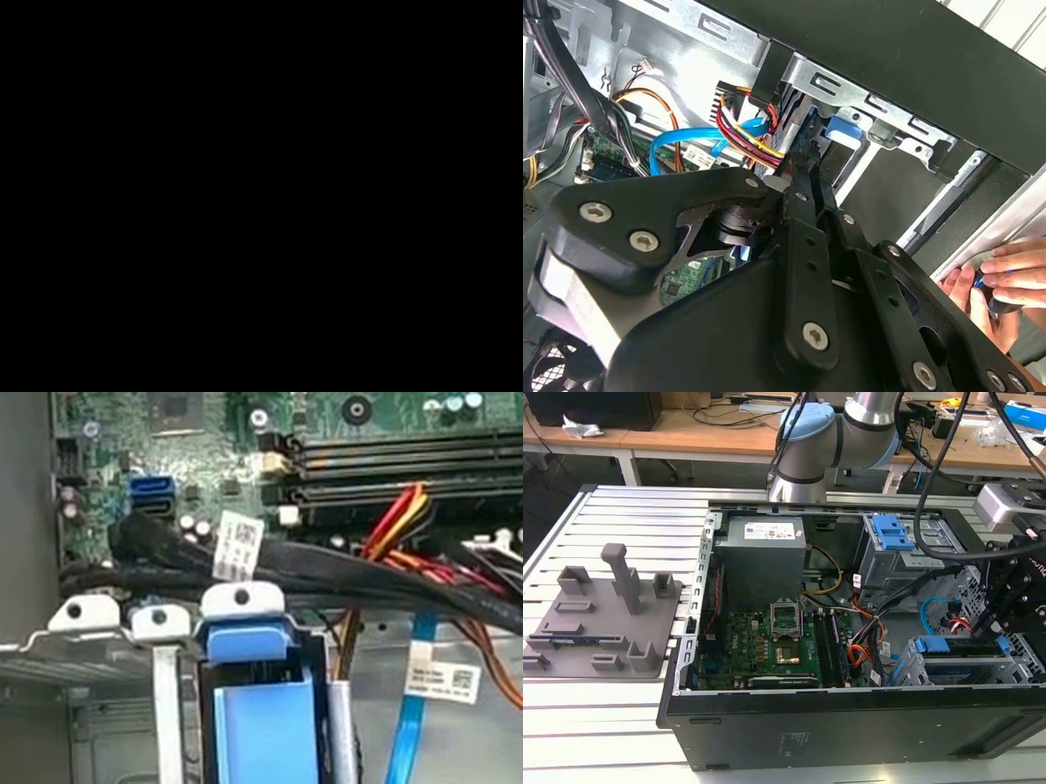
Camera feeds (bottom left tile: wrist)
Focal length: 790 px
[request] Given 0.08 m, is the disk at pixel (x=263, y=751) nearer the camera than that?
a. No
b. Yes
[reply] a. No
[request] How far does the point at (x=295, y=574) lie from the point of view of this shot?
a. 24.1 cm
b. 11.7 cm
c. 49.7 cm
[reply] a. 24.1 cm
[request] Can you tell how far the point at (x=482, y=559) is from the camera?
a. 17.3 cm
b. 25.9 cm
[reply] b. 25.9 cm
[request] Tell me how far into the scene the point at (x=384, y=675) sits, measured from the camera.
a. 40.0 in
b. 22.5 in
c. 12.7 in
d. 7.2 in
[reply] c. 12.7 in
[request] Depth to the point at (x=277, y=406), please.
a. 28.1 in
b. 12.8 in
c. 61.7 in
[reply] b. 12.8 in
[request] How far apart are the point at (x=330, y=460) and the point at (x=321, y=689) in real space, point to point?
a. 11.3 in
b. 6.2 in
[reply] b. 6.2 in
